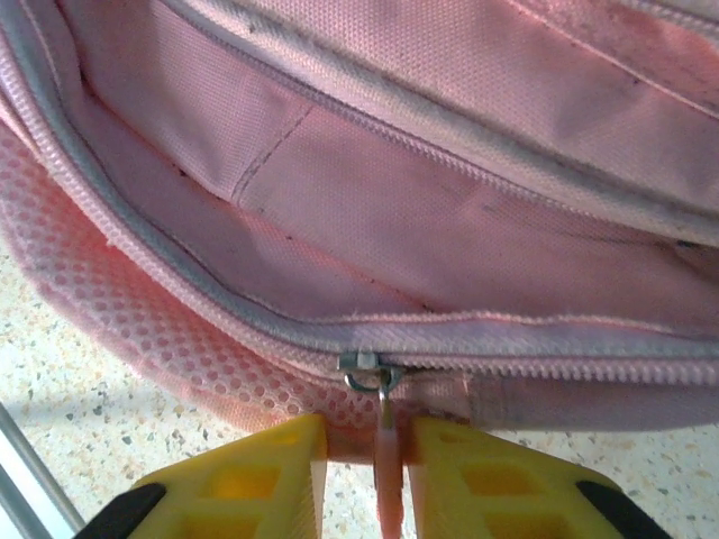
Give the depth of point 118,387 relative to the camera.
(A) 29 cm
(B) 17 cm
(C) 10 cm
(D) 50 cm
(B) 17 cm
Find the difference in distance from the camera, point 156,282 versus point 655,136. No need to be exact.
2 cm
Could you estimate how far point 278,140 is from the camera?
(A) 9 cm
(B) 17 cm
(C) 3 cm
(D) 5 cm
(A) 9 cm
